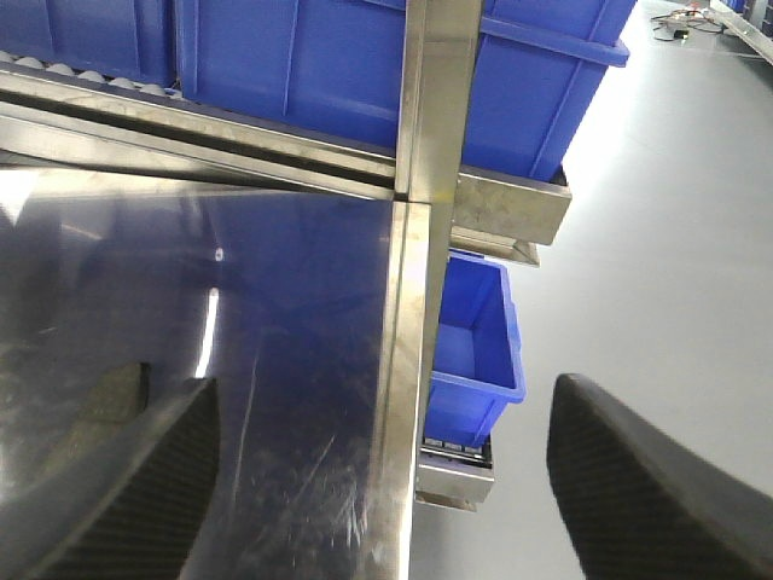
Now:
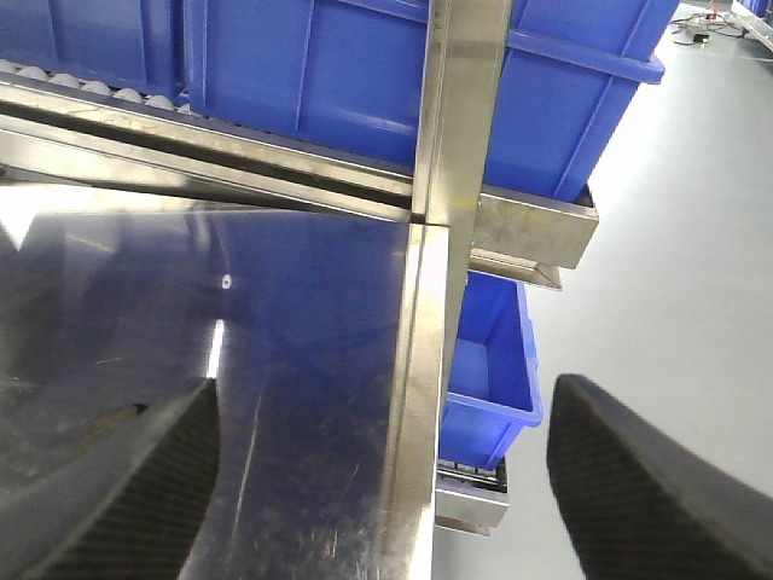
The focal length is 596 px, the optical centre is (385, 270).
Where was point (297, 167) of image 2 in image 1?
[286, 150]
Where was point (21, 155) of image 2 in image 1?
[20, 140]
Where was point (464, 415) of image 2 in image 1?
[450, 393]
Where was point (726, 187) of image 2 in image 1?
[705, 178]
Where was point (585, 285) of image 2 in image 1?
[568, 274]
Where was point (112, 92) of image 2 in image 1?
[107, 81]
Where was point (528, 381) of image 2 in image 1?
[511, 361]
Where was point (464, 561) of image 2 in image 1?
[452, 538]
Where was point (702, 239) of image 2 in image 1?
[681, 228]
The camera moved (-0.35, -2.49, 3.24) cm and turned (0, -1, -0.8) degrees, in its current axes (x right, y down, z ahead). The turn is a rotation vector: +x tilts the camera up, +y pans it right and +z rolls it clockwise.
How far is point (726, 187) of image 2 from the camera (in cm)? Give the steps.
In image 1: (705, 178)
Lens distortion: small
Without the rotation = (705, 178) rotated by (0, 1, 0.8) degrees = (720, 182)
Disparity in x = 720 - 726 = -6 px, too small to triangulate
Depth by eye ≈ 223.0 cm
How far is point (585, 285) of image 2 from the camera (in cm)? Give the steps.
In image 1: (568, 274)
Lens distortion: small
Without the rotation = (568, 274) rotated by (0, 1, 0.8) degrees = (579, 277)
Disparity in y = 277 - 285 = -8 px, too small to triangulate
Depth by eye ≈ 177.1 cm
